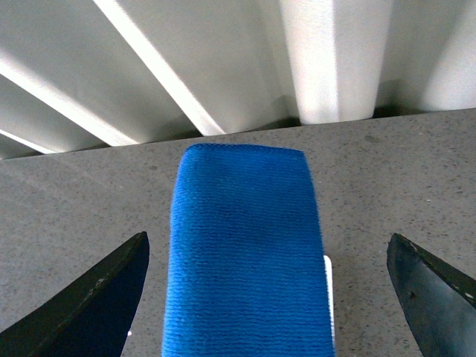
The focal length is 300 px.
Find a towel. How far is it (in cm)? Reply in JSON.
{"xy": [246, 253], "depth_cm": 16.8}
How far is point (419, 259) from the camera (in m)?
0.084
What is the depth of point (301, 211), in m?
0.187
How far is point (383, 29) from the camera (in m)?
0.238
